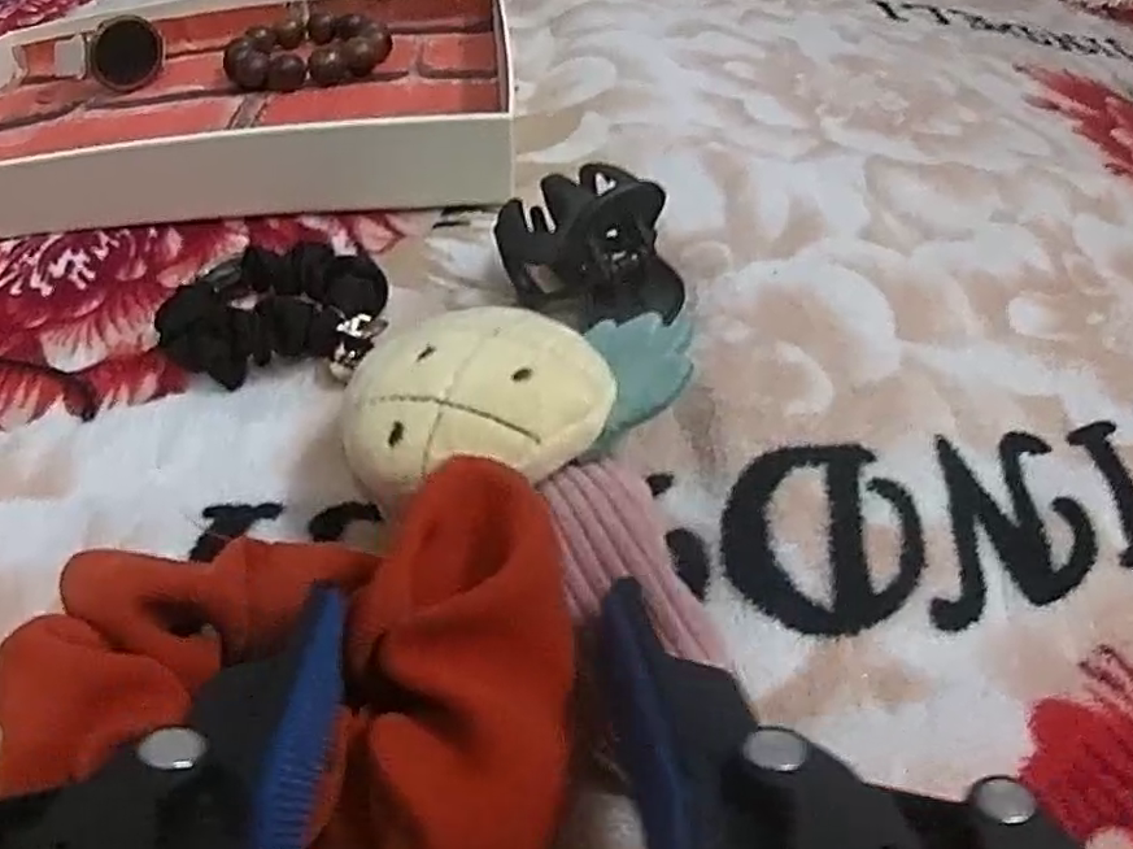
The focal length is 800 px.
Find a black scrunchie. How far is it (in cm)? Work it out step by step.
Position in the image: (297, 331)
Endpoints: (158, 345), (381, 272)
Apparent span = sqrt((381 - 158)^2 + (345 - 272)^2) = 235 px
True span ≈ 6.8 cm
Depth = focal length * true span / apparent span = 800 * 6.8 / 235 = 23.1 cm
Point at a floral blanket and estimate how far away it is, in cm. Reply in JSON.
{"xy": [1084, 448], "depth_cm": 16.7}
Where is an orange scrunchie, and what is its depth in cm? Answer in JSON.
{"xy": [441, 795], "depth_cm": 9.2}
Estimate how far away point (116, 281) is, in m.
0.263
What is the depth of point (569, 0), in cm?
44.3
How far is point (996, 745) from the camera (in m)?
0.114
